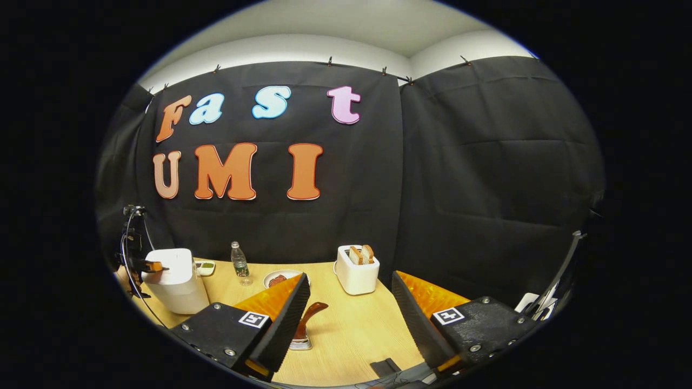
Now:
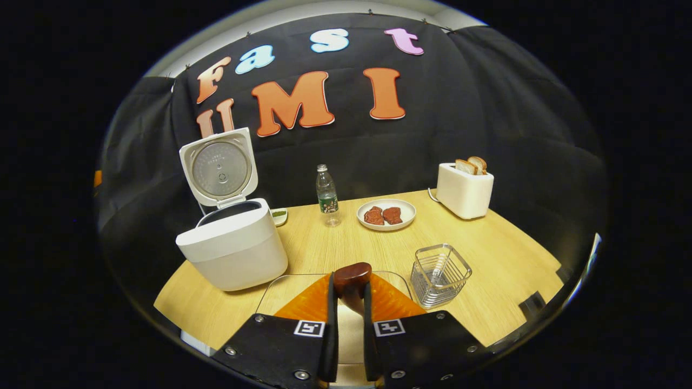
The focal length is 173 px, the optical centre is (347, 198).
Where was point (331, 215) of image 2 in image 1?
[245, 277]
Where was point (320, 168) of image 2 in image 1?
[233, 245]
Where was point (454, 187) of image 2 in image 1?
[343, 270]
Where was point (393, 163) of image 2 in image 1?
[304, 237]
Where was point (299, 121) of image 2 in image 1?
[228, 192]
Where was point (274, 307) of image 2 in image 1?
hidden
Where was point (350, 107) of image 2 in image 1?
[270, 185]
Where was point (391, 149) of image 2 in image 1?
[302, 225]
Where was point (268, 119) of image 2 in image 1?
[204, 184]
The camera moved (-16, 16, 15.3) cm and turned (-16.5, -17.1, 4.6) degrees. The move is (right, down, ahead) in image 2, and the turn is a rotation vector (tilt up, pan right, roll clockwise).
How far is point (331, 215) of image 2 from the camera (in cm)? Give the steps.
Same point in image 1: (245, 277)
Lens distortion: too large to triangulate
Depth ~ 58.4 cm
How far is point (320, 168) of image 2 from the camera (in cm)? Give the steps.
Same point in image 1: (233, 245)
Lens distortion: too large to triangulate
Depth ~ 54.0 cm
